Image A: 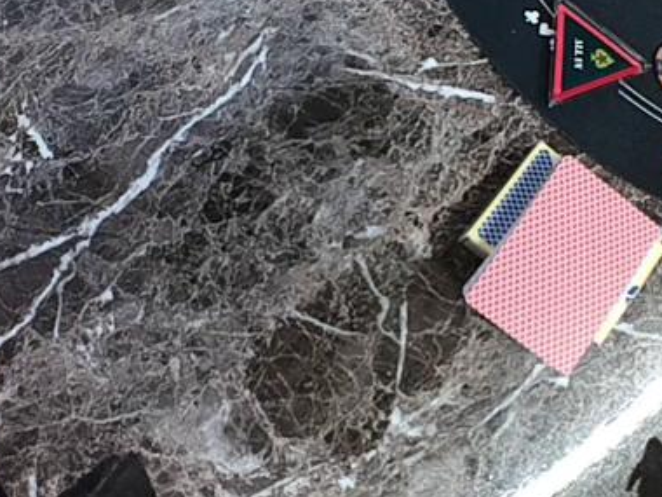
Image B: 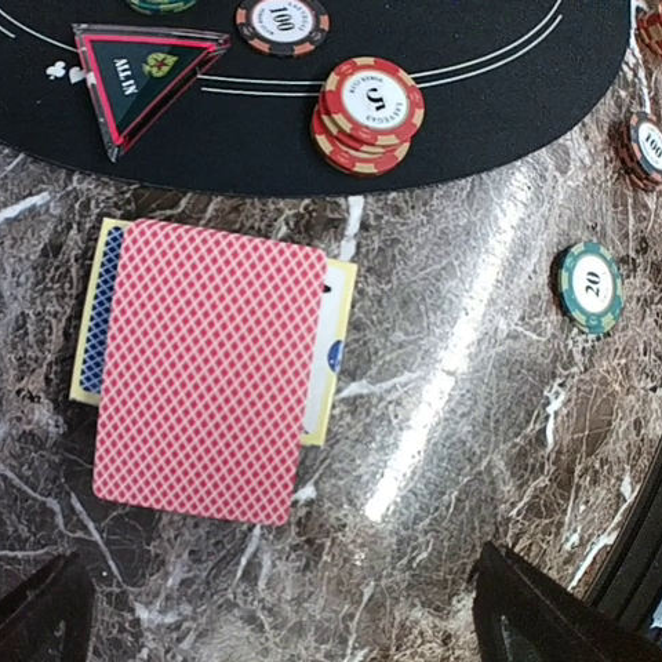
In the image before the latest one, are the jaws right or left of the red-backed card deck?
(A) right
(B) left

B

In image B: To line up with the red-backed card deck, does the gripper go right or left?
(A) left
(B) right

A

